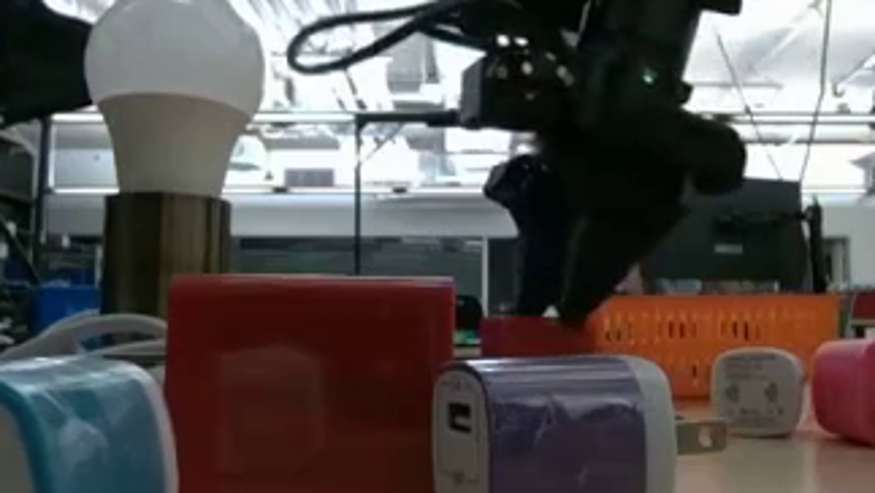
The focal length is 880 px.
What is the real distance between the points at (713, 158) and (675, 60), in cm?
9.9
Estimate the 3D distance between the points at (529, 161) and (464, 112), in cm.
7.4
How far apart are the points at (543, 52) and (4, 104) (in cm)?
23.5
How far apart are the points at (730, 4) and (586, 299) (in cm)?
19.3
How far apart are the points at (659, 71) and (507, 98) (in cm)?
8.6
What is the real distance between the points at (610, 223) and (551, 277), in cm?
7.1
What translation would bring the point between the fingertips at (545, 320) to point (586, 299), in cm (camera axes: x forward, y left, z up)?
-2.8, -1.7, 1.3
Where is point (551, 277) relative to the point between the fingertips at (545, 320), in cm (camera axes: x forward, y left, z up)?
3.4, -0.6, 2.1
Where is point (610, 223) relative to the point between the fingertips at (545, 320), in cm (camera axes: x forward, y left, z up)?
-2.7, -2.9, 5.0
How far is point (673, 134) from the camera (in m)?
0.38
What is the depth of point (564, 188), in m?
0.50
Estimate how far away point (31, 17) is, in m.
0.36
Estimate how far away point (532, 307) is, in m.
0.48
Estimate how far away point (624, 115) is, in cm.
38.7
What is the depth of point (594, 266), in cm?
42.7
